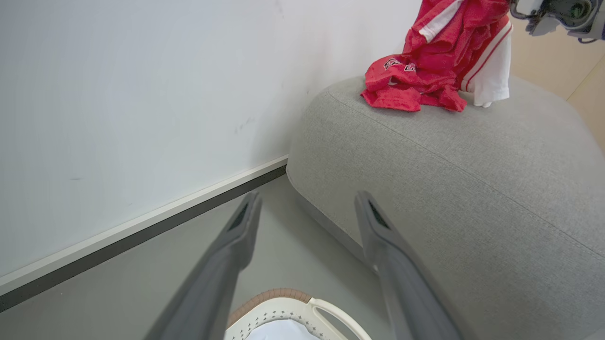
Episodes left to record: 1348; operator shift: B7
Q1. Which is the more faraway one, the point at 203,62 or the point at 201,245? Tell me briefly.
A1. I think the point at 201,245.

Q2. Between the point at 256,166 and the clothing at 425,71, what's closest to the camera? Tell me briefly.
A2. That's the clothing at 425,71.

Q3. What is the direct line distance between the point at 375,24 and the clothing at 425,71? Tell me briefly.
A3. Roughly 0.346 m.

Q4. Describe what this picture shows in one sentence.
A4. A robot's gripper points toward a grey padded seat with red and white fabric on it, next to a pale wall, with part of a basket visible below.

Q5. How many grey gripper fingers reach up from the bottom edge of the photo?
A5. Two grey gripper fingers reach up from the bottom edge.

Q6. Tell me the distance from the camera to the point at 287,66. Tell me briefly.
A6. Around 0.504 m.

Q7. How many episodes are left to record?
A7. There are 1348 episodes left to record.

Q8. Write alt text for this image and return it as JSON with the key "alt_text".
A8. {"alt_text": "Gripper view of red and white fabric on a grey cushioned seat beside a pale wall, with a light basket on the floor"}

